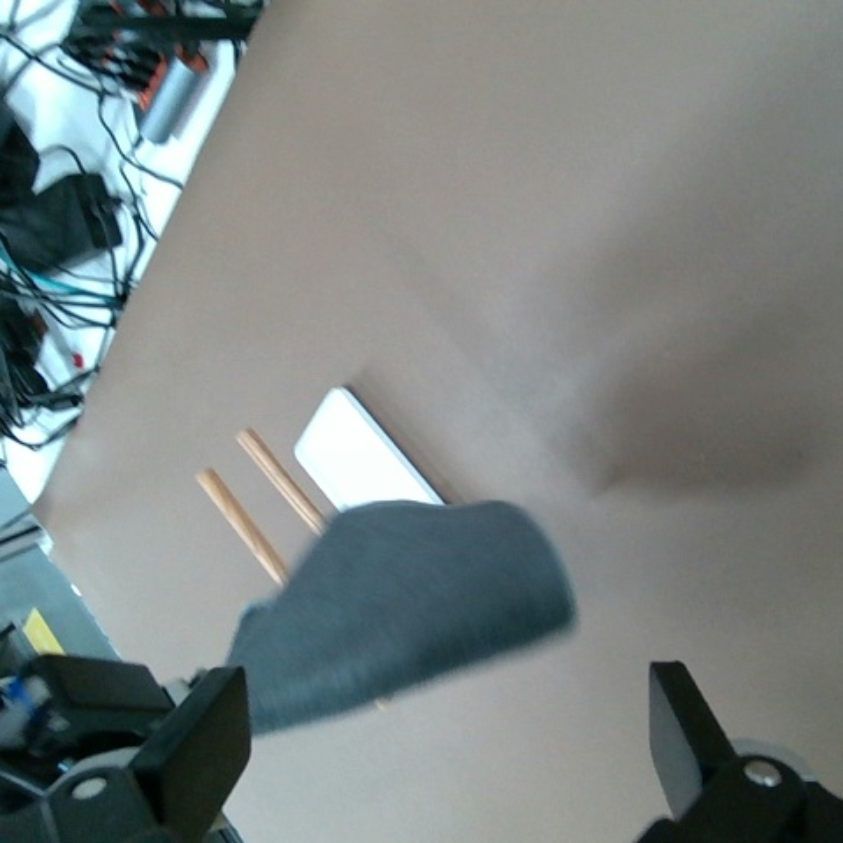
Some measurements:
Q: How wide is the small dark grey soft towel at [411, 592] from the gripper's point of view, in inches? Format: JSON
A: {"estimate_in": 3.1}
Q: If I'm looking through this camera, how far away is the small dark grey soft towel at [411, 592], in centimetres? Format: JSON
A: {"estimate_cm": 26.5}
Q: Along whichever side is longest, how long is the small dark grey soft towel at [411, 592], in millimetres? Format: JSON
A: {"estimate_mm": 136}
